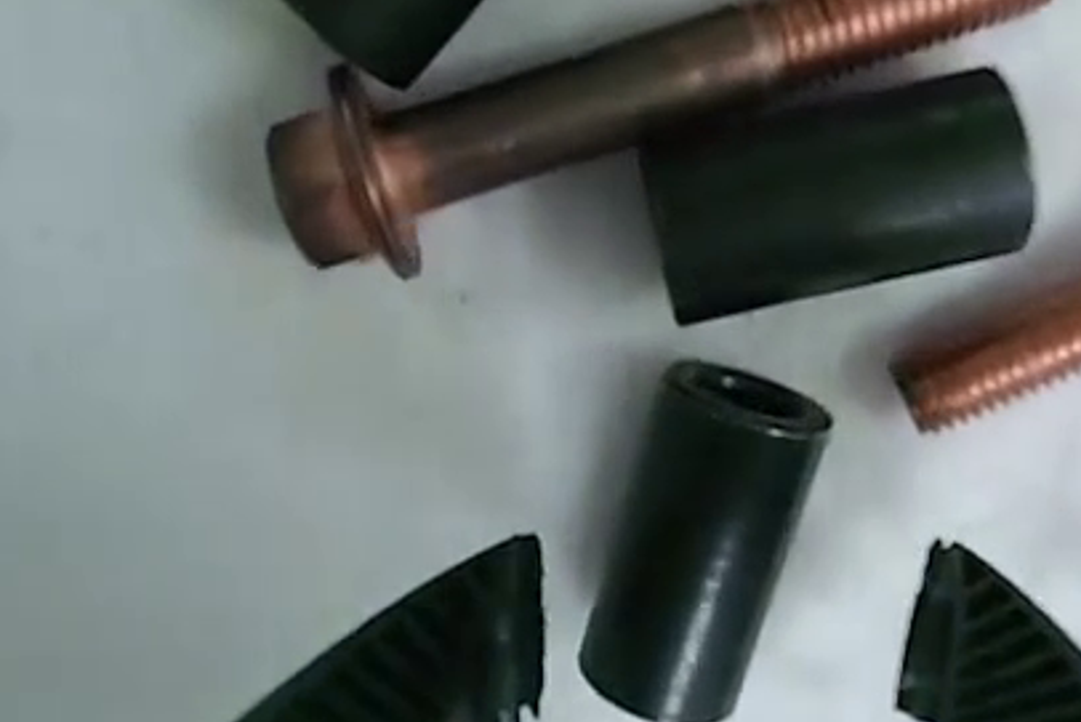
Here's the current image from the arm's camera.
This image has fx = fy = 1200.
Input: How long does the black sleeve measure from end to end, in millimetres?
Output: Looks like 39 millimetres.
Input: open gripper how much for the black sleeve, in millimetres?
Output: Just about 18 millimetres.
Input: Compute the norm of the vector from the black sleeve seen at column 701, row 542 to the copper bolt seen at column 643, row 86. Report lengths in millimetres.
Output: Around 47 millimetres.
